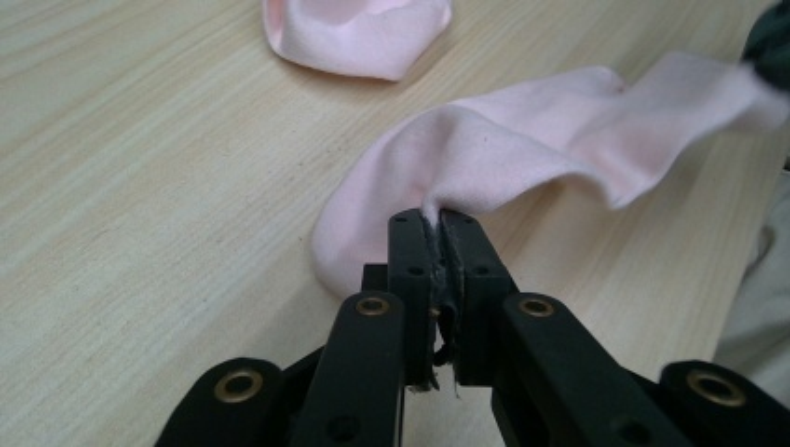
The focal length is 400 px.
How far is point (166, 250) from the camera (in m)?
0.12
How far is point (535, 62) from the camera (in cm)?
18.5
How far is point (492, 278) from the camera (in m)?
0.07
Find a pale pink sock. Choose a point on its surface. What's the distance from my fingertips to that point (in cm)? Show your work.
Where the fingertips would meet: pixel (431, 246), depth ≈ 11.2 cm
Pale pink sock: pixel (571, 125), depth ≈ 15.3 cm
Forward = object depth − fingertip depth = 15.3 − 11.2 = 4.1 cm
Right of the fingertips ≈ 5.7 cm
Down from the fingertips ≈ -4.4 cm
Straight-line distance = √(forward² + right² + down²) = √(4.1² + 5.7² + (-4.4)²) = 8.3 cm
